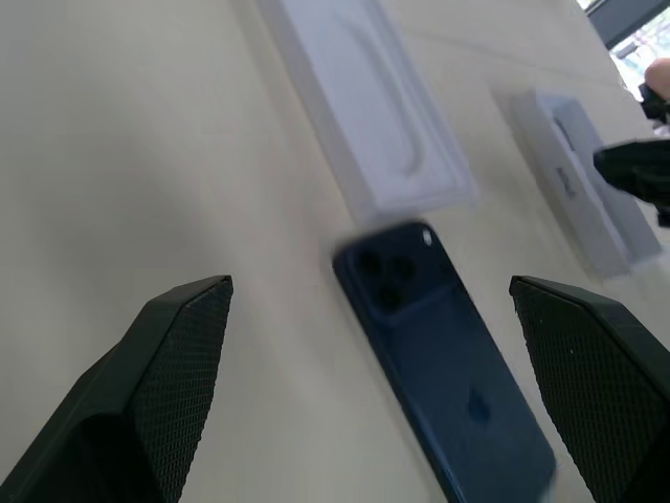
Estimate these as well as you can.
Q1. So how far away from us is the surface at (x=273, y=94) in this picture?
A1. The surface at (x=273, y=94) is at a depth of 22.3 centimeters.

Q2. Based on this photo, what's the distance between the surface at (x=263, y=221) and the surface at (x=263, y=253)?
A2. The actual distance between the surface at (x=263, y=221) and the surface at (x=263, y=253) is close to 1.6 centimeters.

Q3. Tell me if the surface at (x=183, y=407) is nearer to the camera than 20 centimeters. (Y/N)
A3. Y

